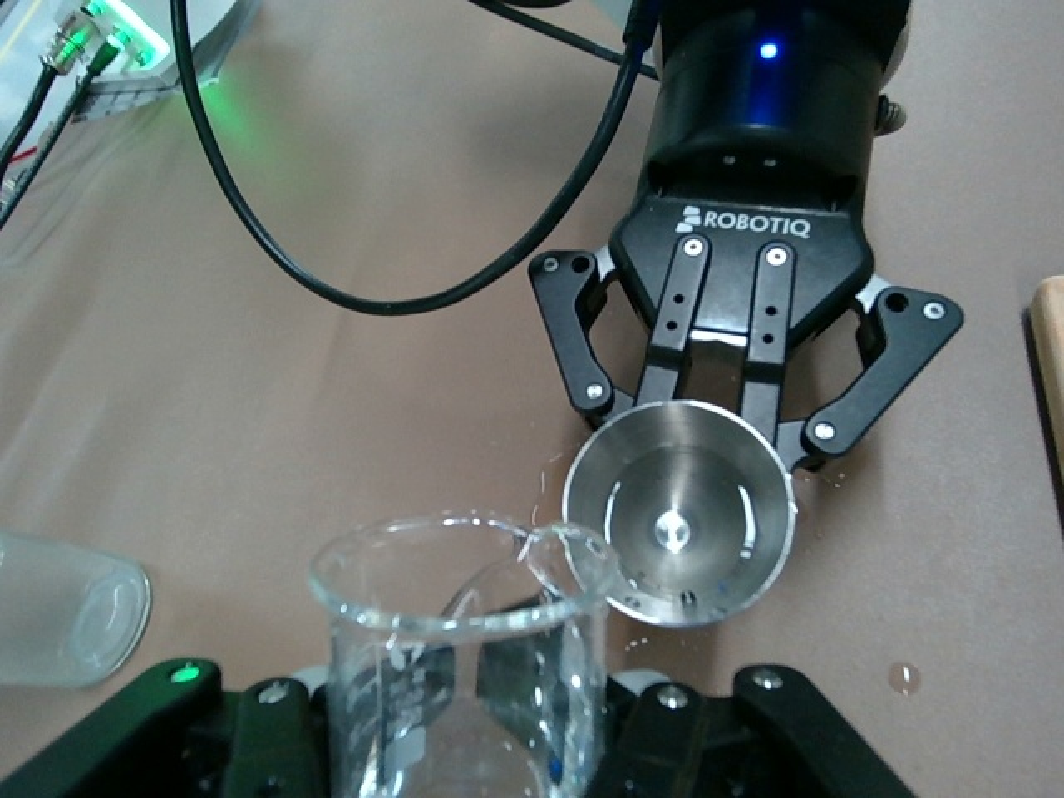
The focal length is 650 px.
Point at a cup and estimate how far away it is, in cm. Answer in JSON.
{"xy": [467, 689], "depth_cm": 9.0}
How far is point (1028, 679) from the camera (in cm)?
20.8
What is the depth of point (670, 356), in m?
0.18
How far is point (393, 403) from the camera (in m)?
0.36
